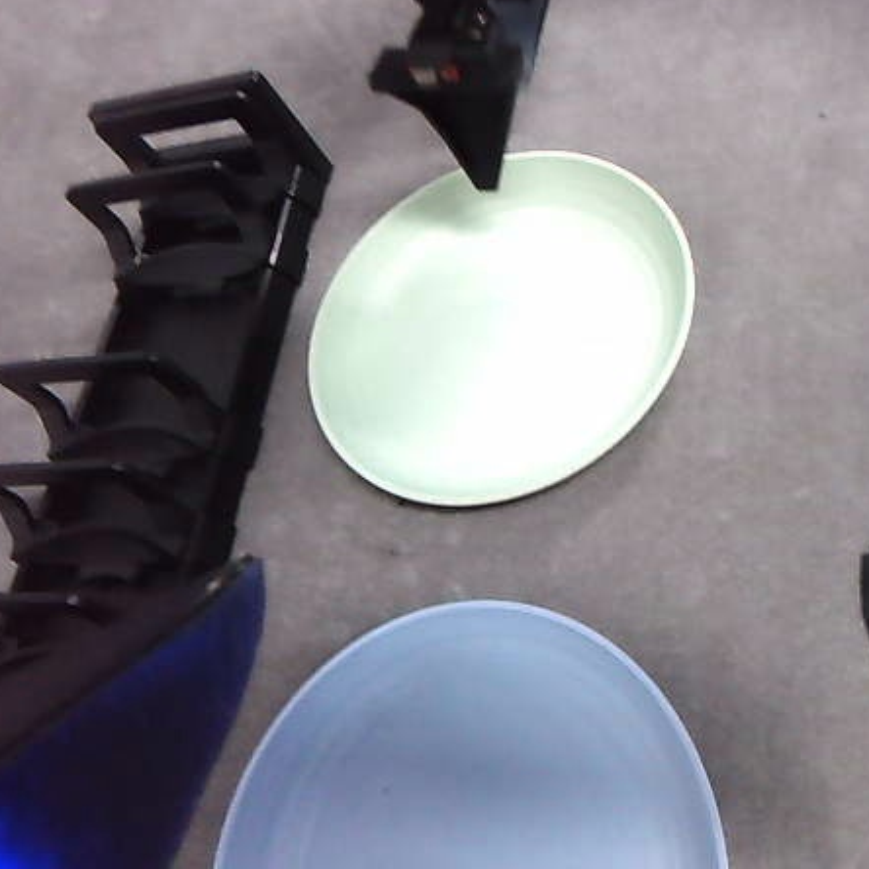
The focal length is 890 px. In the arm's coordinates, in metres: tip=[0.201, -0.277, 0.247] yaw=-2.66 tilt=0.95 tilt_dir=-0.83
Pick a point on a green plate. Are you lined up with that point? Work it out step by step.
Green plate: at (503, 321)
Spot straight below the gripper: (792, 792)
Gap right in the picture ≈ -0.111 m
Gap up in the picture ≈ 0.225 m
Picture right, in the arm's axes = (cos(yaw), sin(yaw)) = (cos(-2.66), sin(-2.66)) = (-0.886, -0.463)
Picture up, in the arm's axes = (-sin(yaw), cos(yaw)) = (0.463, -0.886)
Move = gap right × picture right + gap up × picture up = -0.111 × (-0.886, -0.463) + 0.225 × (0.463, -0.886) = (0.203, -0.148) m
Goal = tip + move = (0.201, -0.277) + (0.203, -0.148) = (0.404, -0.425) m
Length of the move = √(0.203² + (-0.148)²) = 0.251 m
Lined up (within 0.02 m)? 0.251 ≥ 0.02, so no
